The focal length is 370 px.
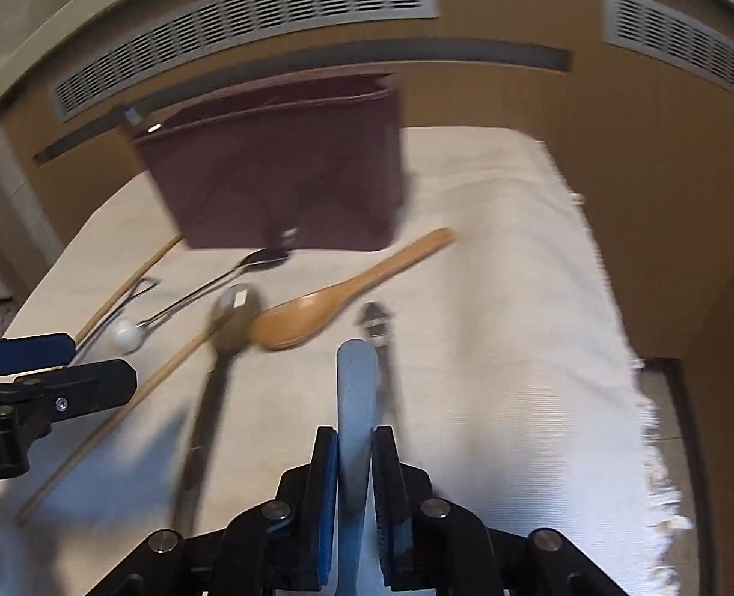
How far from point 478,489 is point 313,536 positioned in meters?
0.081

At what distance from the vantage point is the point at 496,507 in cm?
11.7

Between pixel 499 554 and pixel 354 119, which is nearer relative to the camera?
pixel 499 554

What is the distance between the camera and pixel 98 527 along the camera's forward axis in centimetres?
12.0

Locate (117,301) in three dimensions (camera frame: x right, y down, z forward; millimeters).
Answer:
(-196, -3, 245)

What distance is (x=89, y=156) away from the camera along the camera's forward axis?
1.518 ft

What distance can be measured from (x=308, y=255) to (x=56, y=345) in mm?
172

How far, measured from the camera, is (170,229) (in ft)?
1.014

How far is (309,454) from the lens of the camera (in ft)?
0.479

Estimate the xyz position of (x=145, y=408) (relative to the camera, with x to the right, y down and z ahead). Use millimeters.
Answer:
(-122, 58, 171)

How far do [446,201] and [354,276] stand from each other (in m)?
0.103

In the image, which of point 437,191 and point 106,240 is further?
point 106,240

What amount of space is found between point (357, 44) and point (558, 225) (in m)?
0.297

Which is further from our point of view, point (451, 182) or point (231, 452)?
point (451, 182)

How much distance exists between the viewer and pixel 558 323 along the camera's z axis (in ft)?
0.562

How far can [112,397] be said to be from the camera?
119 millimetres

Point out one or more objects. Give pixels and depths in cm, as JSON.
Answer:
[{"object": "blue spoon", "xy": [356, 401], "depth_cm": 12.8}]

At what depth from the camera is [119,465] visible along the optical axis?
14.6 centimetres
